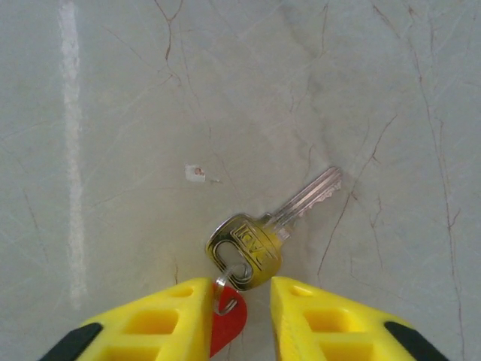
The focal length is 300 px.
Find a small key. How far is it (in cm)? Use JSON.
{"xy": [258, 238], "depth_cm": 9.9}
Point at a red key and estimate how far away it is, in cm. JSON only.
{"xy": [228, 326], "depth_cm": 10.0}
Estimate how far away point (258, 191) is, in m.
0.10
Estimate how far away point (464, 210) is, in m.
0.10
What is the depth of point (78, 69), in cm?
9.0
